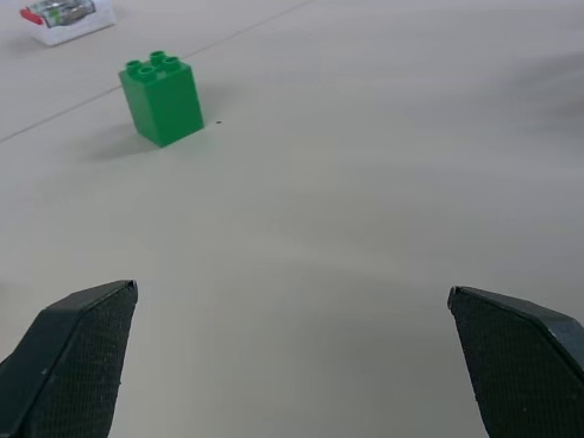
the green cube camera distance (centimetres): 26.6
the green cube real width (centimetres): 4.3
